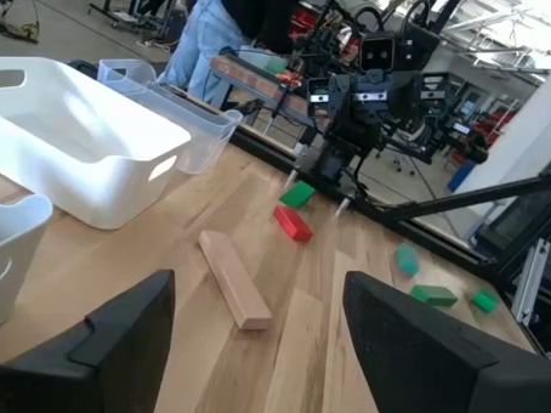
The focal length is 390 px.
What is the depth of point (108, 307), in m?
0.079
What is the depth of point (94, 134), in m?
0.464
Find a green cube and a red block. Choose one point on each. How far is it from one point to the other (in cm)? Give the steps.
Green cube: at (444, 298), depth ≈ 53.0 cm
Red block: at (296, 230), depth ≈ 51.2 cm
Offset in the image plane ≈ 22.5 cm
Depth offset = 53.0 - 51.2 = 1.8 cm
Distance = √(offset in the image plane² + depth offset²) = √(22.5² + 1.8²) = 22.6 cm
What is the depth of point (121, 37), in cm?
491.6
